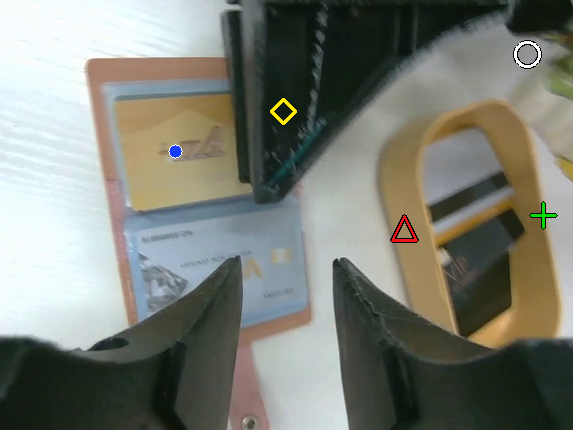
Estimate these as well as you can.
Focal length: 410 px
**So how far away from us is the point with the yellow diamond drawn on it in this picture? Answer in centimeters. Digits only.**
15.7

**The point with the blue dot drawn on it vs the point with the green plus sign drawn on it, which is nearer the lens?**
point with the blue dot drawn on it

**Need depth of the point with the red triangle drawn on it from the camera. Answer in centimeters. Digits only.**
25.5

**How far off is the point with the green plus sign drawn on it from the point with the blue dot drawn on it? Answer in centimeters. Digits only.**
24.4

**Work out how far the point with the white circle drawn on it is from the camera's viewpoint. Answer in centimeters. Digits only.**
32.2

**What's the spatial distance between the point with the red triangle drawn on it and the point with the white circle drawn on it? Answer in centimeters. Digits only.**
19.0

